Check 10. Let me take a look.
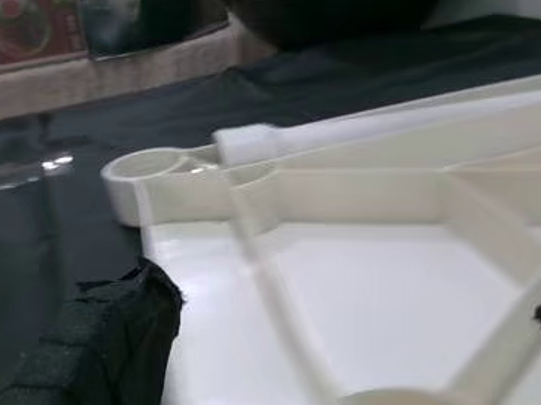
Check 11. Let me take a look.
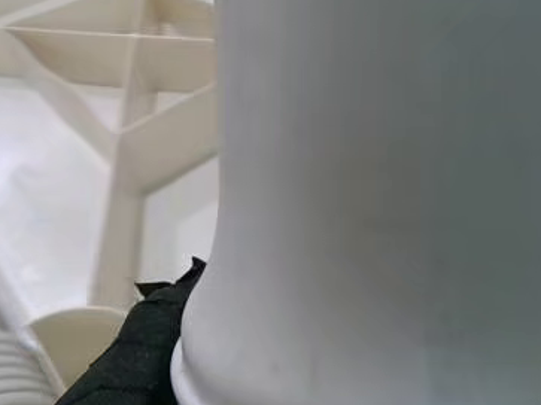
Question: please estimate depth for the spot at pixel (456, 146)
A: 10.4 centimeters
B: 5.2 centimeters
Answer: B

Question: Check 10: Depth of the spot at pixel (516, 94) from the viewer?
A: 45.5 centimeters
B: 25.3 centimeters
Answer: A

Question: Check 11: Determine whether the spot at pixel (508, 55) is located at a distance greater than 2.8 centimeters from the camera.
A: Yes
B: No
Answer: A

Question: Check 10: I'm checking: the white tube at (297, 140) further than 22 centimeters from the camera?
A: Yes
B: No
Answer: A

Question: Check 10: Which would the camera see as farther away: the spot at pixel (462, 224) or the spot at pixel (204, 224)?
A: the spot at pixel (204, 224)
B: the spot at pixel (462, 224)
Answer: A

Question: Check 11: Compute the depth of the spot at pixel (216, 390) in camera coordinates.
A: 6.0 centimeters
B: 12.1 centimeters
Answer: A

